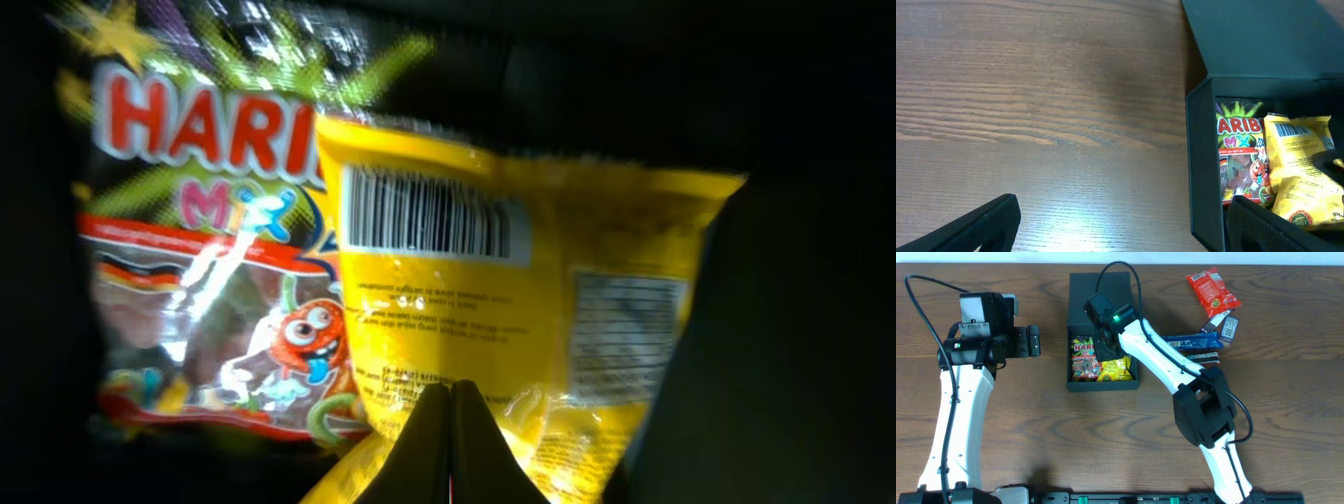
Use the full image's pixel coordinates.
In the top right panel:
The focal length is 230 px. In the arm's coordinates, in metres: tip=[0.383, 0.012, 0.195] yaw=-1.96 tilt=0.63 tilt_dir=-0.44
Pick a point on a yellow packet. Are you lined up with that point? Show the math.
Yellow packet: pixel (1301, 168)
Going straight down, the gripper lands at: (1113, 179)
Offset right in the image ≈ 0.219 m
Offset up in the image ≈ 0.017 m
Image right, in the arm's axes = (cos(yaw), sin(yaw)) = (cos(-1.96), sin(-1.96)) = (-0.379, -0.925)
Image up, in the arm's axes = (-sin(yaw), cos(yaw)) = (0.925, -0.379)
Move = offset right × image right + offset up × image up = 0.219 × (-0.379, -0.925) + 0.017 × (0.925, -0.379) = (-0.067, -0.209) m
New position = tip + move = (0.383, 0.012) + (-0.067, -0.209) = (0.316, -0.197) m
Distance to move = √((-0.067)² + (-0.209)²) = 0.219 m
Lined up (within 0.02 m)? 0.219 ≥ 0.02, so no
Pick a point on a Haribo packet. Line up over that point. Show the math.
Haribo packet: pixel (1239, 154)
Going straight down, the gripper lands at: (1113, 179)
Offset right in the image ≈ 0.157 m
Offset up in the image ≈ 0.033 m
Image right, in the arm's axes = (cos(yaw), sin(yaw)) = (cos(-1.96), sin(-1.96)) = (-0.379, -0.925)
Image up, in the arm's axes = (-sin(yaw), cos(yaw)) = (0.925, -0.379)
Move = offset right × image right + offset up × image up = 0.157 × (-0.379, -0.925) + 0.033 × (0.925, -0.379) = (-0.029, -0.158) m
New position = tip + move = (0.383, 0.012) + (-0.029, -0.158) = (0.354, -0.146) m
Distance to move = √((-0.029)² + (-0.158)²) = 0.161 m
Lined up before moving (within 0.02 m)? 0.161 ≥ 0.02, so no
